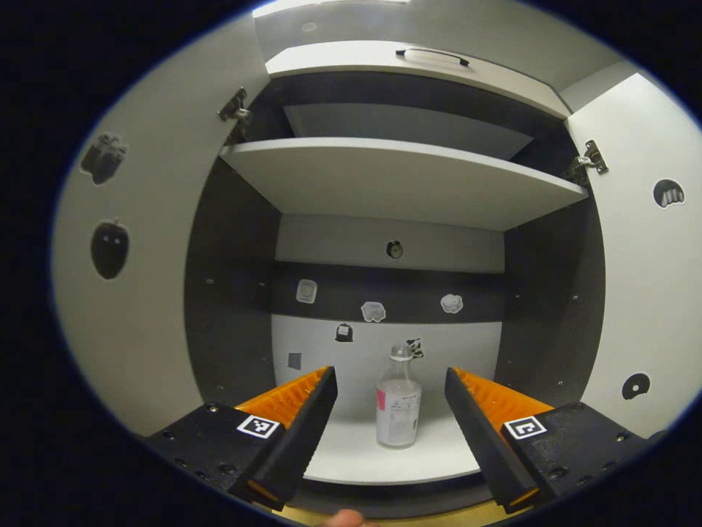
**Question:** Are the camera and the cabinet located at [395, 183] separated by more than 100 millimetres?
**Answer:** yep

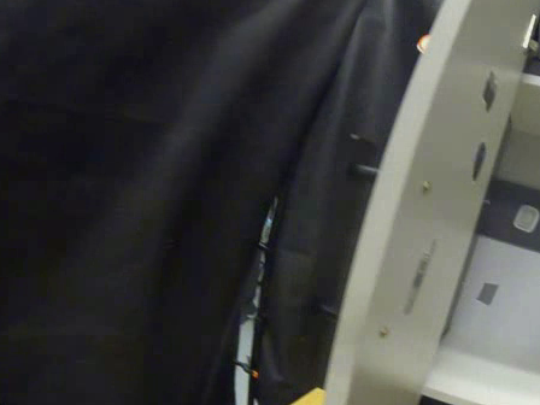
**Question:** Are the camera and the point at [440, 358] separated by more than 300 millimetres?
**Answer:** yep

